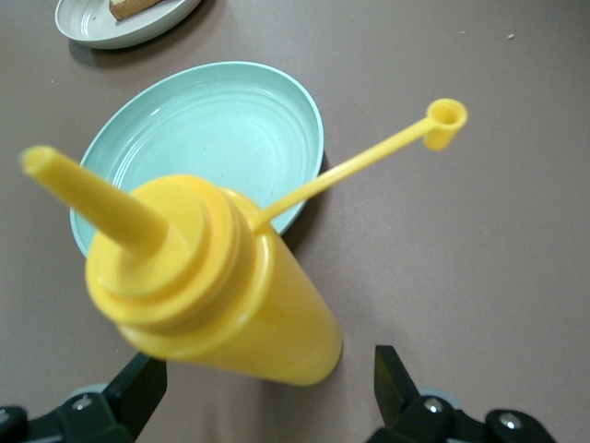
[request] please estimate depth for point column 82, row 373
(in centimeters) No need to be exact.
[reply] 23 cm.
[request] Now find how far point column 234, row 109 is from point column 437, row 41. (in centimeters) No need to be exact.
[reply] 18 cm.
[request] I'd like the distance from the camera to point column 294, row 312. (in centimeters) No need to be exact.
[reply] 11 cm.
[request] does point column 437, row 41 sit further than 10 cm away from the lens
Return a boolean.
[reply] True
